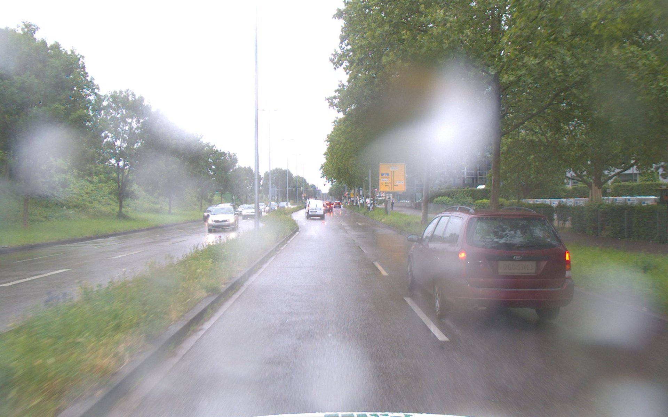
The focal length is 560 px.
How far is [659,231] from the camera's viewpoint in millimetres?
23208

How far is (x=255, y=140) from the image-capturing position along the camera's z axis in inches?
823

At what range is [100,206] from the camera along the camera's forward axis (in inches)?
1991

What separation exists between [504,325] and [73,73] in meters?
30.3

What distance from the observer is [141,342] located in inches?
215

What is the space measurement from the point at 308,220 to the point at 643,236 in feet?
115

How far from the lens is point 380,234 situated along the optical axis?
182 feet

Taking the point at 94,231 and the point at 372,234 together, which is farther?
the point at 372,234

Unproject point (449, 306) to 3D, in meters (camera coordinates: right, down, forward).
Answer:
(1.42, 1.25, 7.24)

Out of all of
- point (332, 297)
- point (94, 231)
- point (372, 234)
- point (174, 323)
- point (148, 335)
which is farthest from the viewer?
point (372, 234)

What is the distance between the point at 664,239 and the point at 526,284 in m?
19.8

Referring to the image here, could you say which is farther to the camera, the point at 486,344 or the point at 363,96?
the point at 363,96

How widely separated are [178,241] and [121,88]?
1064 inches

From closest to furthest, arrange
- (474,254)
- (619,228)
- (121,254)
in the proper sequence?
(474,254) < (121,254) < (619,228)

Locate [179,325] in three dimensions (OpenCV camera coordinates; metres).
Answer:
(-1.81, 1.30, 6.34)

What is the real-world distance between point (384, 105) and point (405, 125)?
4.71m

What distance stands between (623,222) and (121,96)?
37.3 m

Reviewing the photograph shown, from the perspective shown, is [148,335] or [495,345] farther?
[495,345]

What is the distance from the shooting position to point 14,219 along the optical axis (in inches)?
1362

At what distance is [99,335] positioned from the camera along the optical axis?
4.86m

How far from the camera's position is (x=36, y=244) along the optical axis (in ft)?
81.0

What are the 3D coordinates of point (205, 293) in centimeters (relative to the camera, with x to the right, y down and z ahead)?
(-198, 125, 833)

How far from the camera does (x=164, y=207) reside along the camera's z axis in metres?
66.9
